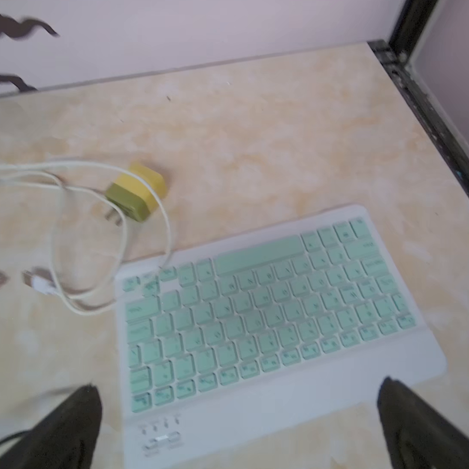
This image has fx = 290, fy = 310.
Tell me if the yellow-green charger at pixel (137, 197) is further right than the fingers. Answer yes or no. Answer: no
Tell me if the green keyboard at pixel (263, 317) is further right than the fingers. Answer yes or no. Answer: yes
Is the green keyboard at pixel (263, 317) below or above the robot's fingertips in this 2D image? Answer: above
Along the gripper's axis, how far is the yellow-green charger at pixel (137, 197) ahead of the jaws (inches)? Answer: about 8.0 in
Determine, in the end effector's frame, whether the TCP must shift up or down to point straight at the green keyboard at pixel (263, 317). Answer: down
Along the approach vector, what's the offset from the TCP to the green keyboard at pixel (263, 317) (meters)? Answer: about 0.131 m
